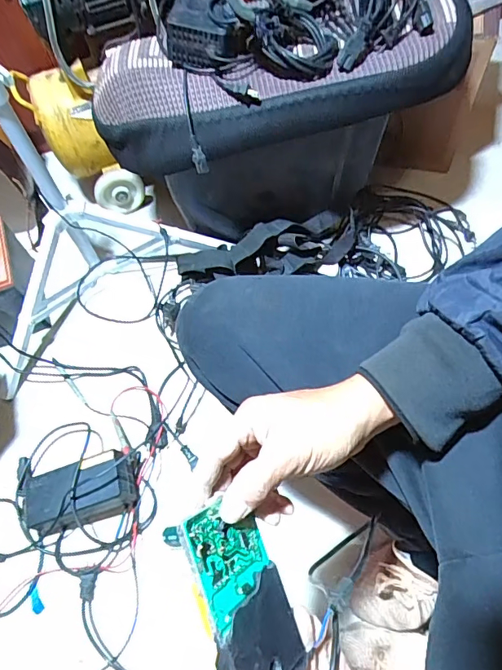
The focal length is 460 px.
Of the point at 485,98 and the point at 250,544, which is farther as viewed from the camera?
the point at 485,98

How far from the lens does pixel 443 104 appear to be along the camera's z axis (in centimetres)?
94.5

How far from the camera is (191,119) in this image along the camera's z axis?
70.5 centimetres

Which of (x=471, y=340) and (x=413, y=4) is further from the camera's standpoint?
(x=413, y=4)

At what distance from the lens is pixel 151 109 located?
710 mm

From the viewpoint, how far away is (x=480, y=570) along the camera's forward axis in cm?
31.6

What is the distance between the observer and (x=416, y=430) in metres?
0.334

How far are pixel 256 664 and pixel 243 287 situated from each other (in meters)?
0.304

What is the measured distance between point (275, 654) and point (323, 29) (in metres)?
0.793

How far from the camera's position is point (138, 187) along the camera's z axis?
102.6cm

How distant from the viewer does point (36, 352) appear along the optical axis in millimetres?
912

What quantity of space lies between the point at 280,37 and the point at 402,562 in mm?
741

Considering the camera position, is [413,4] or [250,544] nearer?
[250,544]

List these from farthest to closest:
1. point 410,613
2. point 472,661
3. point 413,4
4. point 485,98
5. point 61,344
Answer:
point 485,98
point 61,344
point 413,4
point 410,613
point 472,661

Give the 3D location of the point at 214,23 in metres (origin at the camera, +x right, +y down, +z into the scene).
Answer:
(-0.052, -0.444, 0.648)

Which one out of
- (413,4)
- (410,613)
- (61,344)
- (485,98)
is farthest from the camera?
(485,98)

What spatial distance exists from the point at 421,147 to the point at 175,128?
0.597 m

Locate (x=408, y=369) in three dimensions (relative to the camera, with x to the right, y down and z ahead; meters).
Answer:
(0.113, 0.025, 0.327)

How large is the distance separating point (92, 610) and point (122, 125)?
75.1cm

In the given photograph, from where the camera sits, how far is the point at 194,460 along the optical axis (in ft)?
2.541

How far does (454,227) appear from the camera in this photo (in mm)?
972

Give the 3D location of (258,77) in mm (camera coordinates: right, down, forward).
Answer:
(12, -389, 689)

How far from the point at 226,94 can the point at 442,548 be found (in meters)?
0.645
